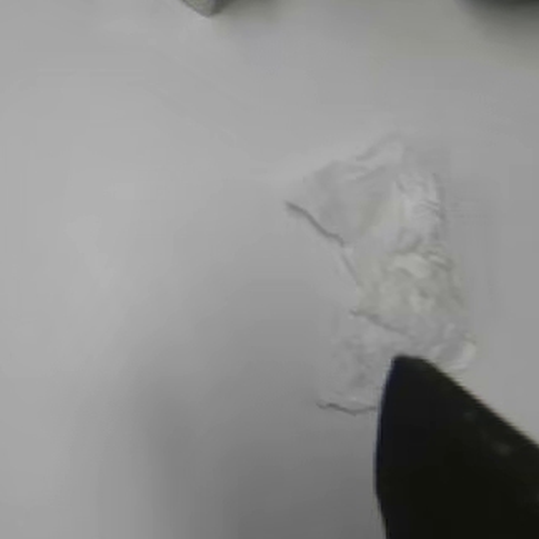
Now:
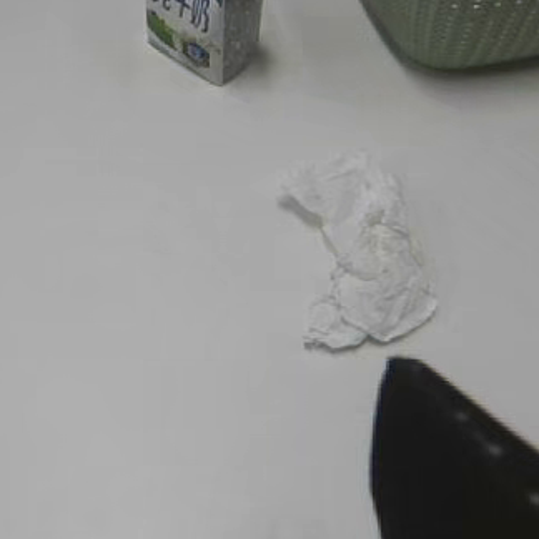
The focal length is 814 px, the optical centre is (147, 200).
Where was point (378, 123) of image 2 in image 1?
[417, 78]
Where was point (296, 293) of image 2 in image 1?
[307, 335]
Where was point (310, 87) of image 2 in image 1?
[330, 19]
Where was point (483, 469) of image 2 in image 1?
on the gripper
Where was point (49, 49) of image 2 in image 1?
out of view
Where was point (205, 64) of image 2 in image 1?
out of view
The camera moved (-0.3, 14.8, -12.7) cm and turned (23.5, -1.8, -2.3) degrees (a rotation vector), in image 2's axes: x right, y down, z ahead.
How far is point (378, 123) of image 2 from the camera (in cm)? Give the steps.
In image 1: (417, 78)
Lens distortion: small
Corrected for the turn = (417, 78) rotated by (-23.5, 1.8, 2.3) degrees = (452, 430)
Disparity in y = 430 - 123 = 307 px
Pixels from centre = 430 - 200 = 230 px
Depth = (focal length * move down - pixels from centre * move ahead) / disparity = (814 * 14.8 - 230 * (-12.7)) / 307 = (12047.2 - (-2921)) / 307 = 14968.2 / 307 = 48.8 cm
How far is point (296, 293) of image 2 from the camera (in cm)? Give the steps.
In image 1: (307, 335)
Lens distortion: small
Corrected for the turn = (307, 335) rotated by (-23.5, 1.8, 2.3) degrees = (351, 738)
Disparity in y = 738 - 293 = 445 px
Pixels from centre = 738 - 200 = 538 px
Depth = (focal length * move down - pixels from centre * move ahead) / disparity = (814 * 14.8 - 538 * (-12.7)) / 445 = (12047.2 - (-6832.6)) / 445 = 18879.8 / 445 = 42.4 cm
